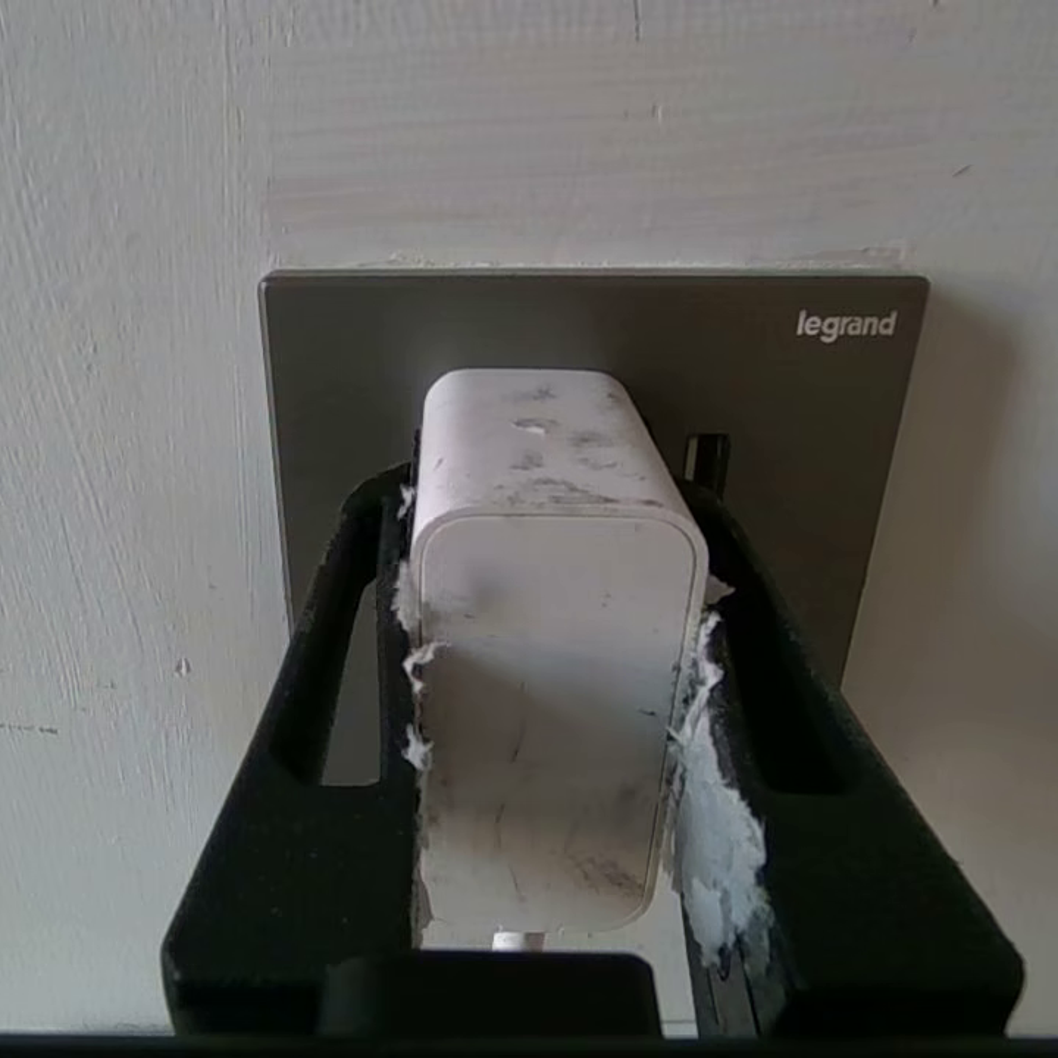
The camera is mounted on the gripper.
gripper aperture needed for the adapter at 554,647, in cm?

2.8 cm wide.

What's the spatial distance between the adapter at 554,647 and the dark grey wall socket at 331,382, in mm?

roughly 52 mm

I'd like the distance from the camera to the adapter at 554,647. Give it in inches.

I'd estimate 3.8 in.

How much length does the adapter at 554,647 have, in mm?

I'd guess 69 mm.

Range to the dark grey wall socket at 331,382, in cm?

12.9 cm or so.

